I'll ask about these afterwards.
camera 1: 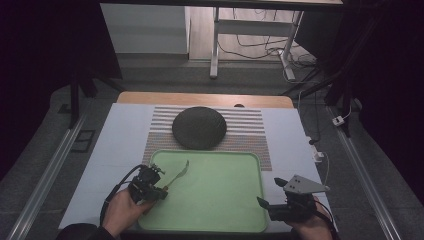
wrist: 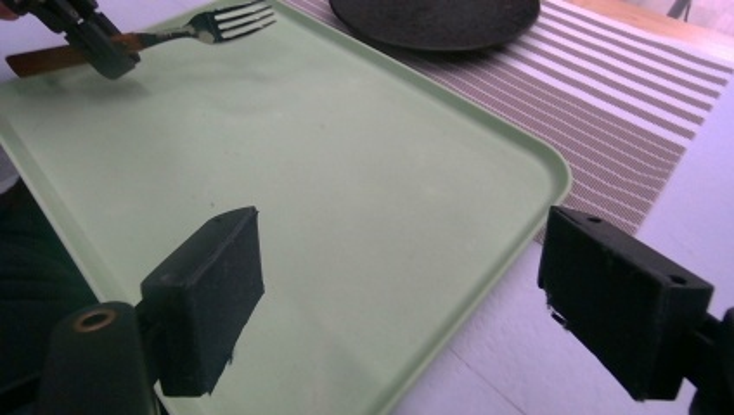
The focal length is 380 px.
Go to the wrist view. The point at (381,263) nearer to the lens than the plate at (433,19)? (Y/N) Y
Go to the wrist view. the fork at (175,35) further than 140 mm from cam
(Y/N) Y
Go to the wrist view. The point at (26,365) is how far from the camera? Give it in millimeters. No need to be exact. 178 mm
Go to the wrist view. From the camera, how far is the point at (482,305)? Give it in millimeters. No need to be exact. 205 mm
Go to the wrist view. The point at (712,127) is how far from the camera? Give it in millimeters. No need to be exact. 292 mm
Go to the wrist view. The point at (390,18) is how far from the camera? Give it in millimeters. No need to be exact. 367 mm
